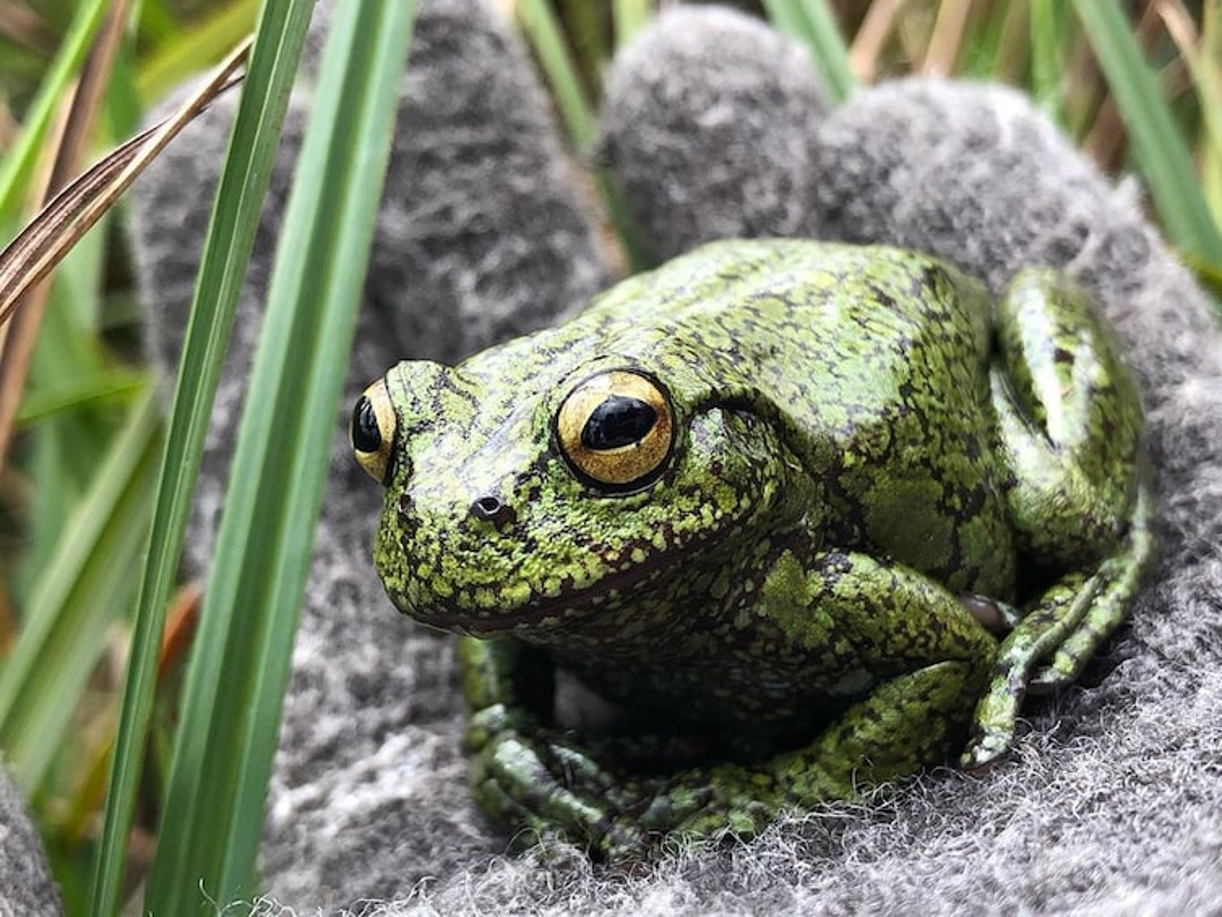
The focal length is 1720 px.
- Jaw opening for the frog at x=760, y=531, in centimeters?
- About 2.9 cm.
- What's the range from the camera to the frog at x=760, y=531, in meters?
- About 0.086 m.
